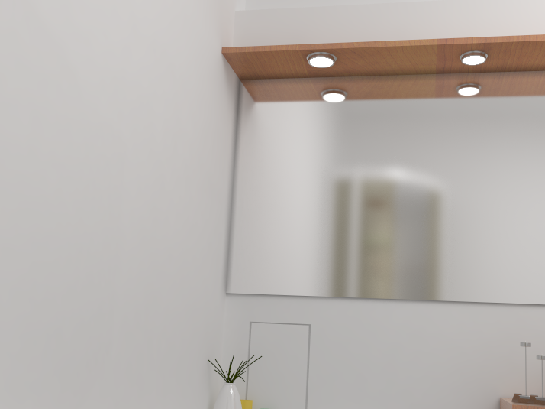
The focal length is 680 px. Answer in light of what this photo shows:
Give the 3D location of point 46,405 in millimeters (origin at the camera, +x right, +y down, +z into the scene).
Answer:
(-472, 419, 1407)

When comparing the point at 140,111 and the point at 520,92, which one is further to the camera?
the point at 520,92

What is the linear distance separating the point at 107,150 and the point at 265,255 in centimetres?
110

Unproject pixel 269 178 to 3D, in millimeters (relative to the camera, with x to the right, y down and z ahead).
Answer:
(-10, -103, 2719)

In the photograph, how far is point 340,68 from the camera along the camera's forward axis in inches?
105

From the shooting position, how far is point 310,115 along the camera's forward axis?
8.98 feet

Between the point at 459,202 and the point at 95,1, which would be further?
the point at 459,202

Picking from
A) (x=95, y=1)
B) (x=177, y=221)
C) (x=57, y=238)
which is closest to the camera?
(x=57, y=238)

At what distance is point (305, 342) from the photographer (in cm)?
256

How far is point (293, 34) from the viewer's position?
2687 mm

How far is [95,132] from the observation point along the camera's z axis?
1.62 metres

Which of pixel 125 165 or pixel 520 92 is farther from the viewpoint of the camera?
pixel 520 92

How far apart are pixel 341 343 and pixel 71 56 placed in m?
1.50

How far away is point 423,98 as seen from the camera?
8.69 ft

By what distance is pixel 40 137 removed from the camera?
139 cm

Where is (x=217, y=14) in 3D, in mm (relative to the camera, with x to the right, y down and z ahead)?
(-204, -698, 2533)

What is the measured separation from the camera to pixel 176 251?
7.01 feet

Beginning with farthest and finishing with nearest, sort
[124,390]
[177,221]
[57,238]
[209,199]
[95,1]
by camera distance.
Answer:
[209,199], [177,221], [124,390], [95,1], [57,238]

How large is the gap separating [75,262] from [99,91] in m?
0.42

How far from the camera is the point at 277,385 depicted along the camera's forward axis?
2.55 metres

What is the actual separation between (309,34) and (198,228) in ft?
2.98

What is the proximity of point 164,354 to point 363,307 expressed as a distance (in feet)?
2.75

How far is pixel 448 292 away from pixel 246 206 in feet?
2.80
